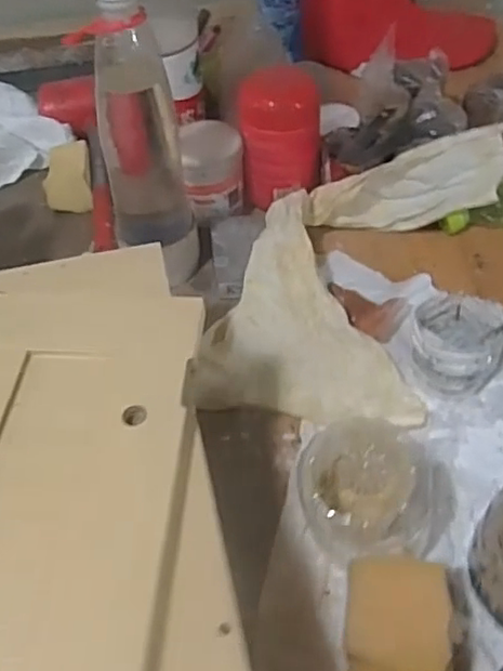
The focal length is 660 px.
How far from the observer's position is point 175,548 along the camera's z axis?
0.344 m

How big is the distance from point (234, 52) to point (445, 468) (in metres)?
0.543

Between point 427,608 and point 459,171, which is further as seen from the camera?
point 459,171

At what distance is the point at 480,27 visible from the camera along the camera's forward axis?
0.917 meters

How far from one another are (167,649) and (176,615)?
0.052ft

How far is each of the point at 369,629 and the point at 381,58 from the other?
615mm

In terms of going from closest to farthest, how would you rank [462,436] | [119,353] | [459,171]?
[119,353] < [462,436] < [459,171]

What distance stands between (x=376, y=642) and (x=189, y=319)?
21.9 centimetres

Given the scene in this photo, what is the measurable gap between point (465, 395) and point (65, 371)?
33.2cm

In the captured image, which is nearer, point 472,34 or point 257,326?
point 257,326

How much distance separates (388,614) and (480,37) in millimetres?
830

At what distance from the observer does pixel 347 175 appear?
0.679m

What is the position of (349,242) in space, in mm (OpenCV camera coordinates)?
(103, -98, 692)

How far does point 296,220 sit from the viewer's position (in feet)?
2.087

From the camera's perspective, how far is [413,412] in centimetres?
54.4

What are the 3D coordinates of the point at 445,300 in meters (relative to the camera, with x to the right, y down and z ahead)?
(0.162, -0.030, 0.555)

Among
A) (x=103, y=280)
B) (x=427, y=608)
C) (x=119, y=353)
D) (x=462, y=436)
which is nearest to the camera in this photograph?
(x=427, y=608)

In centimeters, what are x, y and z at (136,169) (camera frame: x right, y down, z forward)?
(-9.6, -13.9, 54.1)

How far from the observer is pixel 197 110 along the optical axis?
710mm

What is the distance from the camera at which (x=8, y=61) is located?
36.22 inches

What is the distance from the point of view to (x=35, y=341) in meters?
0.429

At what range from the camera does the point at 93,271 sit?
1.607 ft
